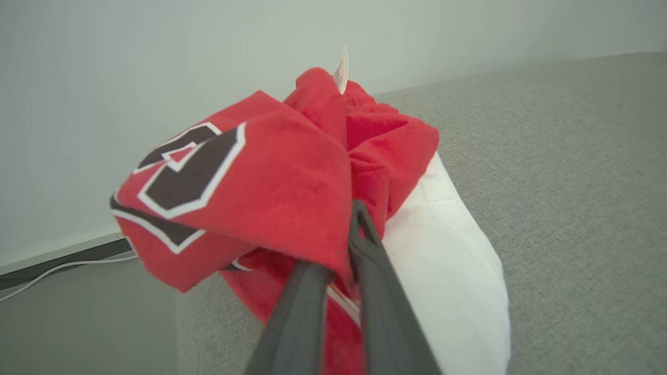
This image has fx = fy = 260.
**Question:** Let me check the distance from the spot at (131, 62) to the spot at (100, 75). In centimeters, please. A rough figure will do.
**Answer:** 4 cm

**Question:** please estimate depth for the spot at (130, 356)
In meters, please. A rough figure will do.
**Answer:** 0.33 m

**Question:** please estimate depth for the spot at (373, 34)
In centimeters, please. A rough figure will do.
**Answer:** 39 cm

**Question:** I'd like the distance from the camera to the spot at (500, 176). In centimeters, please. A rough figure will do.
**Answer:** 19 cm

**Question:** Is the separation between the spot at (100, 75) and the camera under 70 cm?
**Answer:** yes

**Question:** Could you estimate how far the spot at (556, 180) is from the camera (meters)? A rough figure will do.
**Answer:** 0.19 m

